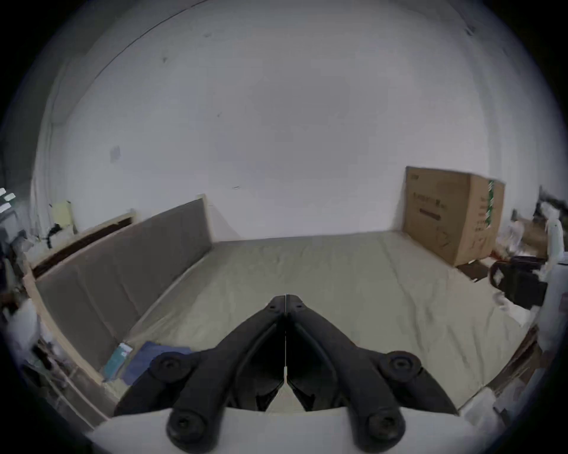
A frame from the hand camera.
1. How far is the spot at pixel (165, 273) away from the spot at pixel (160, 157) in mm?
The spot at pixel (160, 157) lies at a distance from the spot at pixel (165, 273) of about 1003 millimetres.
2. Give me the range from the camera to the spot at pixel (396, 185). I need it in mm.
Looking through the camera, the spot at pixel (396, 185) is about 1032 millimetres away.
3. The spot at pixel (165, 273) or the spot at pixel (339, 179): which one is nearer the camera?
Comparing the spot at pixel (165, 273) and the spot at pixel (339, 179), the smaller distance from the camera belongs to the spot at pixel (165, 273).
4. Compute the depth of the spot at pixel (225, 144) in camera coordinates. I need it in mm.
The picture puts the spot at pixel (225, 144) at a depth of 1034 millimetres.
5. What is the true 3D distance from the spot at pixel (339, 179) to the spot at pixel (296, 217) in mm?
The estimated distance from the spot at pixel (296, 217) to the spot at pixel (339, 179) is 393 millimetres.
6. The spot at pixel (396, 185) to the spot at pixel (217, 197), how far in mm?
The distance of the spot at pixel (396, 185) from the spot at pixel (217, 197) is about 1322 millimetres.
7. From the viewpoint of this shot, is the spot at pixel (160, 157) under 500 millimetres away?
No.
